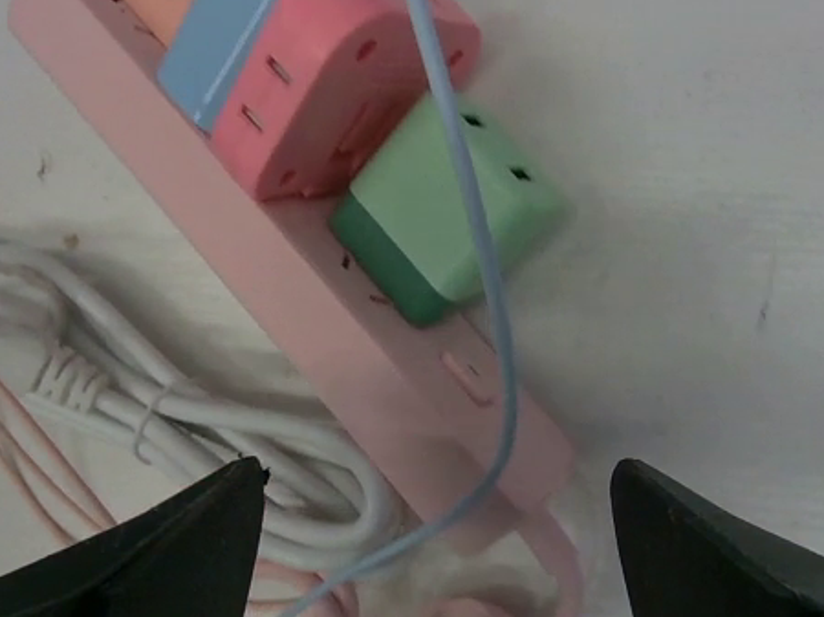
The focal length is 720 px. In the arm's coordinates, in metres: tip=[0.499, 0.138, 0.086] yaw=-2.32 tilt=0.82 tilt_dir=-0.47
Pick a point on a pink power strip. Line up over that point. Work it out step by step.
Pink power strip: pixel (337, 306)
Spot straight below the gripper: (468, 454)
Error right in the image ≈ -0.031 m
Error up in the image ≈ 0.035 m
Image right, in the arm's axes = (cos(yaw), sin(yaw)) = (cos(-2.32), sin(-2.32)) = (-0.681, -0.732)
Image up, in the arm's axes = (-sin(yaw), cos(yaw)) = (0.732, -0.681)
Move = error right · image right + error up · image up = -0.031 · (-0.681, -0.732) + 0.035 · (0.732, -0.681) = (0.047, -0.001) m
Goal = tip + move = (0.499, 0.138) + (0.047, -0.001) = (0.546, 0.137) m
Distance to move = √(0.047² + (-0.001)²) = 0.047 m
Lined up before moving (within 0.02 m)? 0.047 ≥ 0.02, so no
